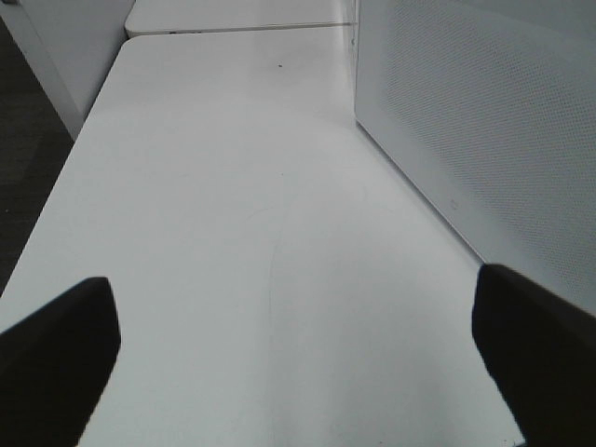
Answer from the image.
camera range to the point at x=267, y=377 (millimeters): 357
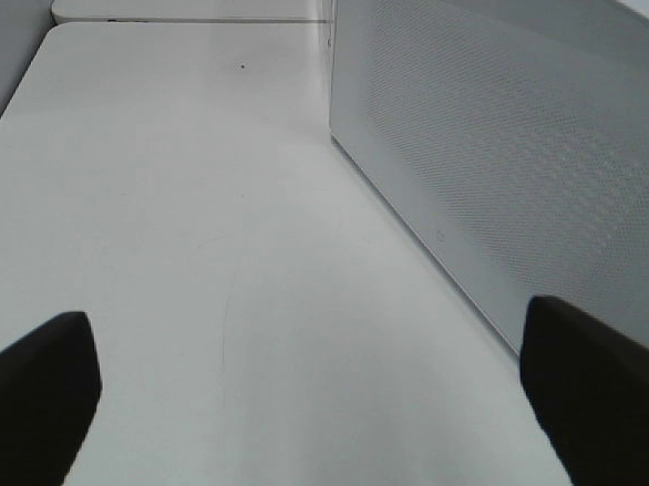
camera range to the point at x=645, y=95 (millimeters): 239
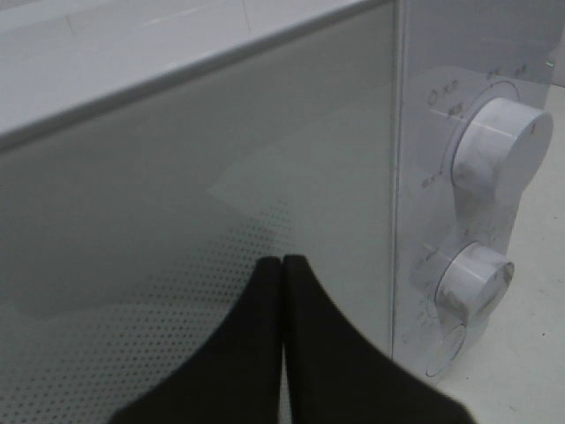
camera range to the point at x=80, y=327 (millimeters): 97
